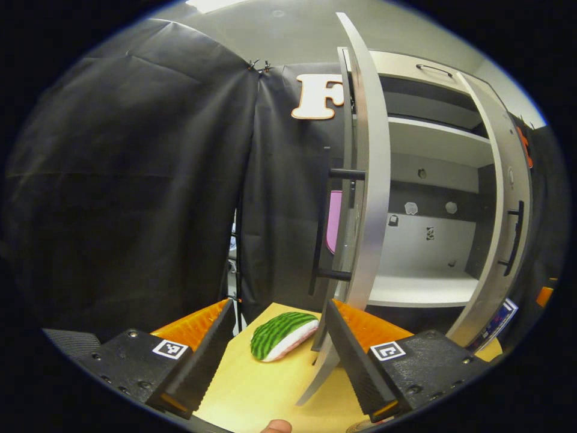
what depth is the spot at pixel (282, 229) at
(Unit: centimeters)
That's 73 centimeters.

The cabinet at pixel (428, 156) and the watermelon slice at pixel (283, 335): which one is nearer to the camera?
The watermelon slice is closer to the camera.

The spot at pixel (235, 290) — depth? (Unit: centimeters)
The spot at pixel (235, 290) sits about 78 centimeters away.

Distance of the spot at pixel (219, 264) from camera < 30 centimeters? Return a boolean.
false

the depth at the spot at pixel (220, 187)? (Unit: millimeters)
About 606 millimeters from the camera.

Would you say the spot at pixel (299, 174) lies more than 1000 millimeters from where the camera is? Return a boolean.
false

